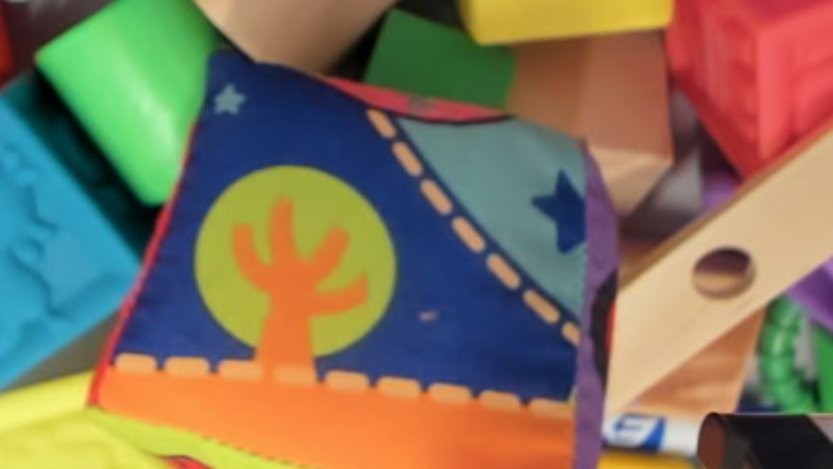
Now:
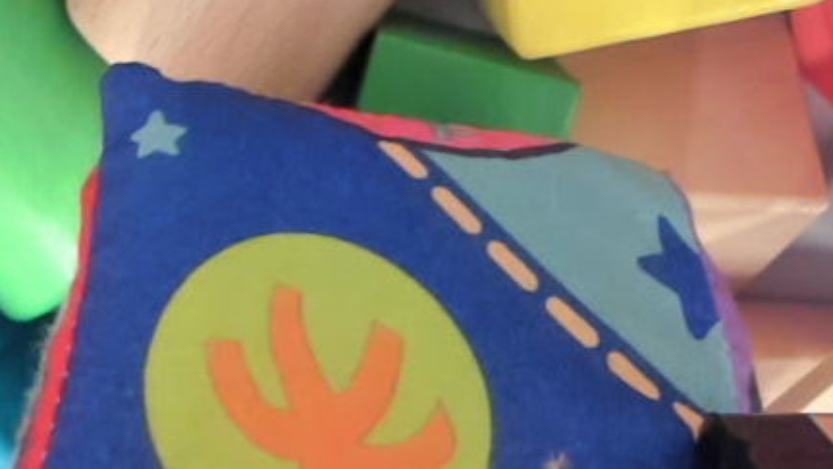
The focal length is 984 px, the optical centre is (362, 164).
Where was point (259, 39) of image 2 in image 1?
[310, 15]
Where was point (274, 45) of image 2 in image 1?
[319, 20]
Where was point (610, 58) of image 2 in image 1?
[539, 53]
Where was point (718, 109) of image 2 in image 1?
[608, 93]
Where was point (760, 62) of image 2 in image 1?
[640, 66]
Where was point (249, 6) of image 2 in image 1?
out of view
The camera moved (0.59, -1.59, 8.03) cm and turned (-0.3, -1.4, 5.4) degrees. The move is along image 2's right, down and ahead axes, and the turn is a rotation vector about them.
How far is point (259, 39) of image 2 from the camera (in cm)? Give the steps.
Match in image 1: (310, 15)
Lens distortion: small
Corrected for the turn = (310, 15) rotated by (0.3, 1.4, -5.4) degrees = (320, 14)
Disparity in x = 320 - 259 = 61 px
Pixels from centre = 320 - 362 = -42 px
Depth = (focal length * move right - pixels from centre * move ahead) / disparity = (984 * 0.59 - (-42) * 8.03) / 61 = (580.56 - (-337.26)) / 61 = 917.82 / 61 = 15.0 cm
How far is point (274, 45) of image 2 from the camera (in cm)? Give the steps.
Match in image 1: (319, 20)
Lens distortion: small
Corrected for the turn = (319, 20) rotated by (0.3, 1.4, -5.4) degrees = (329, 18)
Disparity in x = 329 - 274 = 55 px
Pixels from centre = 329 - 362 = -33 px
Depth = (focal length * move right - pixels from centre * move ahead) / disparity = (984 * 0.59 - (-33) * 8.03) / 55 = (580.56 - (-264.99)) / 55 = 845.55 / 55 = 15.4 cm
